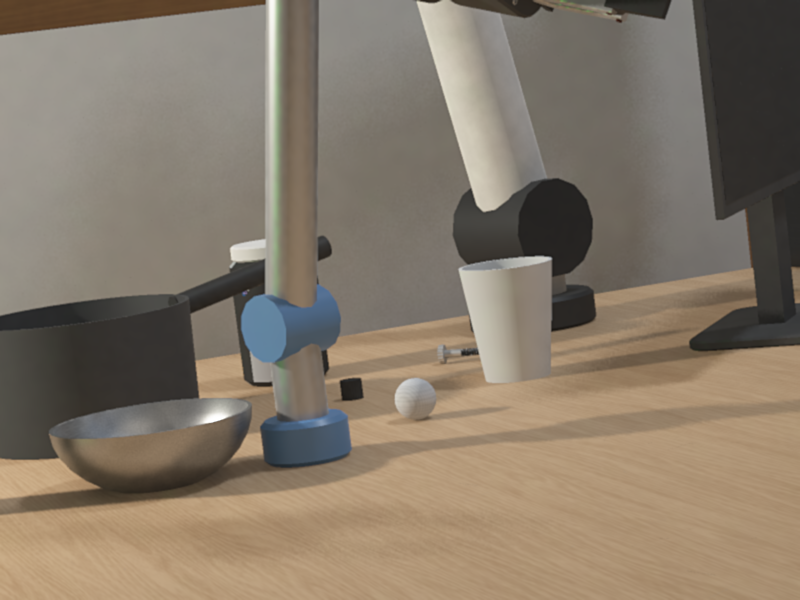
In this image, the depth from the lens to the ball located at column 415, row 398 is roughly 6.5 ft.
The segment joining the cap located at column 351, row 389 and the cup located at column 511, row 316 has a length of 0.5 ft.
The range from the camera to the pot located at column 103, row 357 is 6.7 ft.
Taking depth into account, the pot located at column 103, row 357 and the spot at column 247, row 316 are 0.7 ft apart.
